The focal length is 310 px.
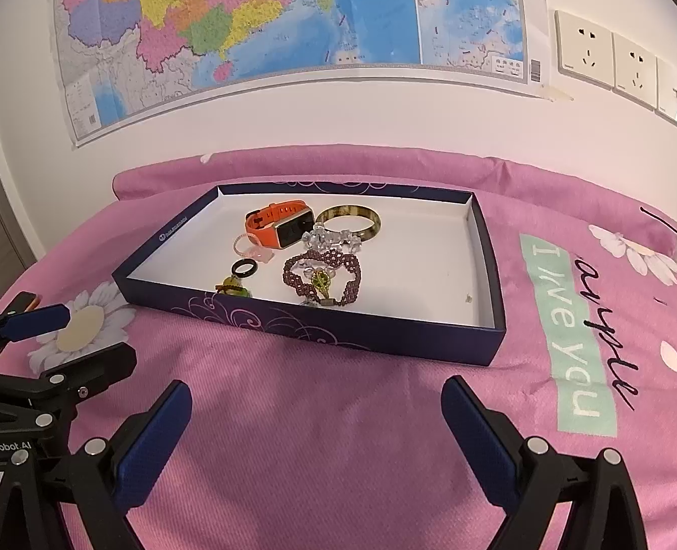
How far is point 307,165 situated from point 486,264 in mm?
280

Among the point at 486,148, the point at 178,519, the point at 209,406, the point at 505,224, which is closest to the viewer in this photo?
the point at 178,519

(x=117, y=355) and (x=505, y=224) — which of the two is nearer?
(x=117, y=355)

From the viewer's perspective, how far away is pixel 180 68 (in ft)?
1.189

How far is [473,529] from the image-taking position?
9.1 cm

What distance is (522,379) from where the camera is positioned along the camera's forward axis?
149 millimetres

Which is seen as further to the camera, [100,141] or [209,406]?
[100,141]

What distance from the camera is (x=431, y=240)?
26.6 cm

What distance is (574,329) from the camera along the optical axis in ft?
0.570

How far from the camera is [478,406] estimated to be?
82 millimetres

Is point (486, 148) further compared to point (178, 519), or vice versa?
point (486, 148)

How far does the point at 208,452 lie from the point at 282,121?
0.407 m

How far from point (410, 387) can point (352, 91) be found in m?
0.352

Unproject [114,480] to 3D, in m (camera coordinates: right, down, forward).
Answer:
(-0.052, 0.048, 0.046)

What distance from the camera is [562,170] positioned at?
1.029ft

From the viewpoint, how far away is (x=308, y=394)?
158mm

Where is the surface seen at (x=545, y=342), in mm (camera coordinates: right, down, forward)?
(139, 42, 169)

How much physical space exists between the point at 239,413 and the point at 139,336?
113 millimetres

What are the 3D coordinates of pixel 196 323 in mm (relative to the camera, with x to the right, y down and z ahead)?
(-102, 35, 204)

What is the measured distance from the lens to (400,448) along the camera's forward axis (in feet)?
0.426

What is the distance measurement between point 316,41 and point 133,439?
42.6 cm

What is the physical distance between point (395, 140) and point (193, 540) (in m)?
0.432

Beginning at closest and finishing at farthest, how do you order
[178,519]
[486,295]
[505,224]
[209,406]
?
1. [178,519]
2. [209,406]
3. [486,295]
4. [505,224]
